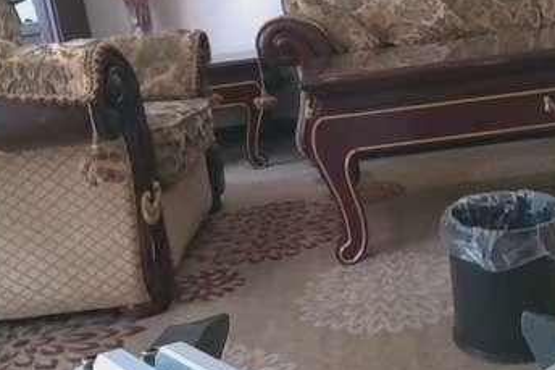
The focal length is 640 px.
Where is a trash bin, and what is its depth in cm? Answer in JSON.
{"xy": [505, 239], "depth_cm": 111.6}
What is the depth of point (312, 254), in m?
1.849
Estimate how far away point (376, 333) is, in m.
1.359
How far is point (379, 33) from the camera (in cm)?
308.3
